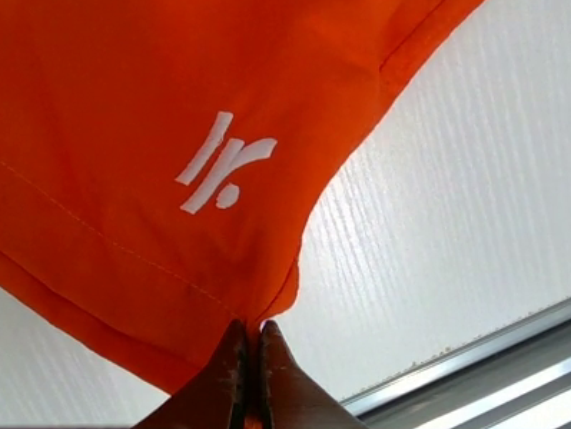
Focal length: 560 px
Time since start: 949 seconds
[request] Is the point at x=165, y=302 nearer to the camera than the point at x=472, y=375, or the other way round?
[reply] the point at x=165, y=302
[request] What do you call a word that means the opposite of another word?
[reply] An antonym
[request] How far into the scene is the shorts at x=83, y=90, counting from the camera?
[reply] 19.8 cm
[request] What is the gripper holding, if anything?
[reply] The gripper is pinching the corner of a piece of orange-red fabric.
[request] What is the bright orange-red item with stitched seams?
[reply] A piece of fabric, likely a garment
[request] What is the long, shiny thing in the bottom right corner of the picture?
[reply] It is a silver-grey metal rail or edge.
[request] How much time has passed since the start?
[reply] 949 seconds
